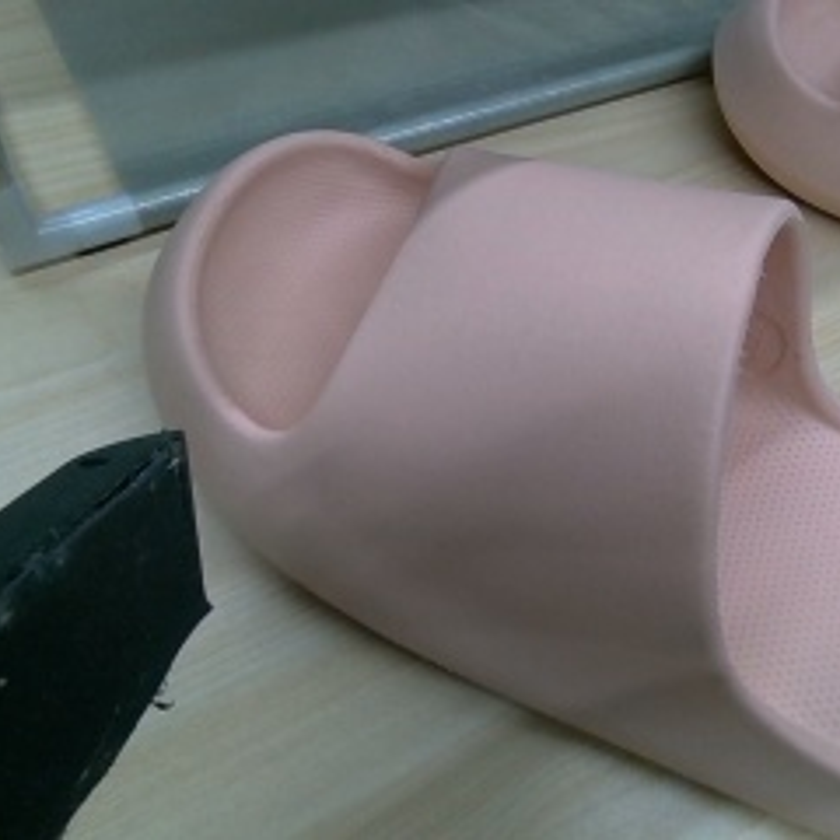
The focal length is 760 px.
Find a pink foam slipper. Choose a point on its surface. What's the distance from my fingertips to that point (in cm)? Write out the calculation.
Where the fingertips would meet: pixel (569, 463), depth ≈ 11.2 cm
Pink foam slipper: pixel (530, 446), depth ≈ 13.1 cm
Ahead = object depth − fingertip depth = 13.1 − 11.2 = 1.9 cm
Right of the fingertips ≈ -0.5 cm
Down from the fingertips ≈ -0.2 cm
Total distance = √(ahead² + right² + down²) = √(1.9² + (-0.5)² + (-0.2)²) = 2.0 cm
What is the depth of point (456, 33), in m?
0.278
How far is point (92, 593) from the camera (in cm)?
7.0
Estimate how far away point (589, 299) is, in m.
0.129
